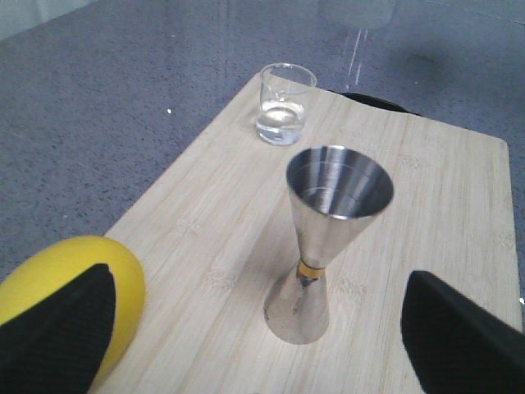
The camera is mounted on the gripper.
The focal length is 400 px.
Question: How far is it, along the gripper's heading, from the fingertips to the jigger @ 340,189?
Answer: 8.3 cm

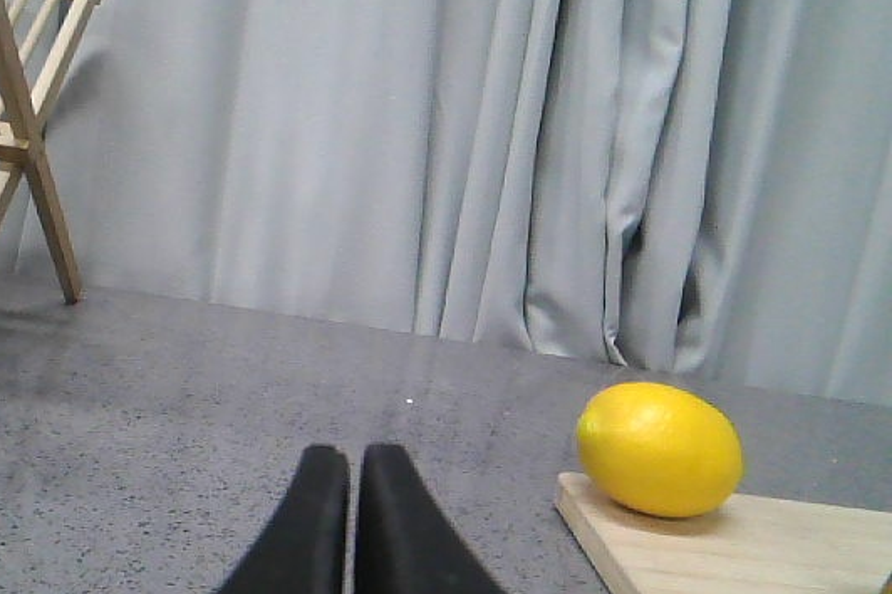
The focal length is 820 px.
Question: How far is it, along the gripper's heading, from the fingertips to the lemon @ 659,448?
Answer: 23.7 cm

